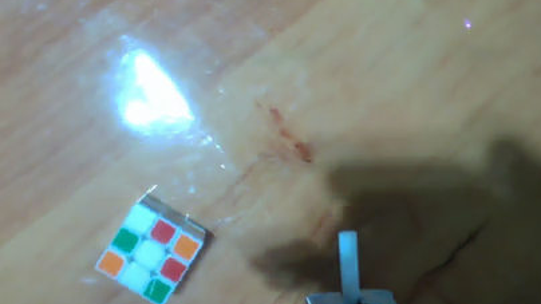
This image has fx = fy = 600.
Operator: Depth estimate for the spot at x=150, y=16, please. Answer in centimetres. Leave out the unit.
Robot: 46.8
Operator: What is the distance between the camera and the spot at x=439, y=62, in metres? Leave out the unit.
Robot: 0.479
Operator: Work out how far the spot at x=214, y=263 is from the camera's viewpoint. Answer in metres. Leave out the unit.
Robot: 0.473
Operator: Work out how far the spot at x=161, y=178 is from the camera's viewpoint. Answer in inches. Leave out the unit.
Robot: 18.5
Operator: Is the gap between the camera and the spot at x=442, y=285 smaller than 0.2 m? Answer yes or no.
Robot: no
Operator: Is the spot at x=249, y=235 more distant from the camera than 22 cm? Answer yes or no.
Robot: yes
